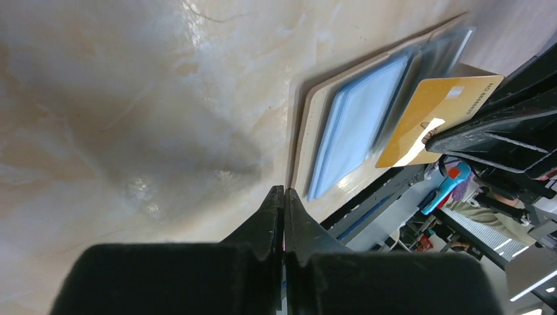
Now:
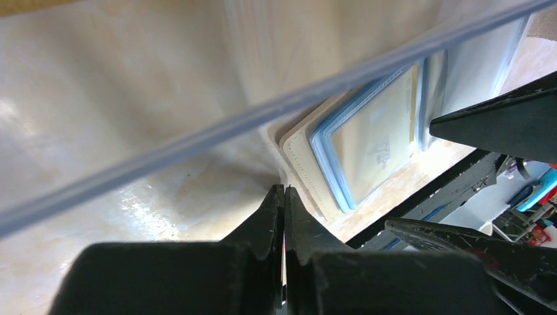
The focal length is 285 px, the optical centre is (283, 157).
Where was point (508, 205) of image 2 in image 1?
[418, 208]
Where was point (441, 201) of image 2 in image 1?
[388, 191]
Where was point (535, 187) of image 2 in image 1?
[437, 192]
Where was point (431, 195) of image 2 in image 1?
[384, 184]
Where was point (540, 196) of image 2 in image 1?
[438, 202]
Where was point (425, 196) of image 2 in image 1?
[381, 184]
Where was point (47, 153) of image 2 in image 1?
[197, 44]
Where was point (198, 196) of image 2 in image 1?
[265, 133]
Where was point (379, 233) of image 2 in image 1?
[346, 215]
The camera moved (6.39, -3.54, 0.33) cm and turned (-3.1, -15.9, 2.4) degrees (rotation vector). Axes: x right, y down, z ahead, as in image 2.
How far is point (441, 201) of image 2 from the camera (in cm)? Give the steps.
Same point in image 1: (388, 191)
Lens distortion: small
Corrected for the turn = (388, 191) rotated by (3.1, 15.9, -2.4) degrees = (491, 173)
Disparity in x = 491 − 441 = 50 px
Pixels from centre = 491 − 283 = 208 px
Depth = (focal length × move right − pixels from centre × move ahead) ÷ disparity = (285 × 6.39 − 208 × 0.33) ÷ 50 = (1821.15 − 68.64) ÷ 50 = 1752.51 ÷ 50 = 35.1 cm
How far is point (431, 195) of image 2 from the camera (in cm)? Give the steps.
Same point in image 1: (384, 184)
Lens distortion: small
Corrected for the turn = (384, 184) rotated by (3.1, 15.9, -2.4) degrees = (486, 165)
Disparity in x = 486 − 431 = 55 px
Pixels from centre = 486 − 283 = 203 px
Depth = (focal length × move right − pixels from centre × move ahead) ÷ disparity = (285 × 6.39 − 203 × 0.33) ÷ 55 = (1821.15 − 66.99) ÷ 55 = 1754.16 ÷ 55 = 31.9 cm
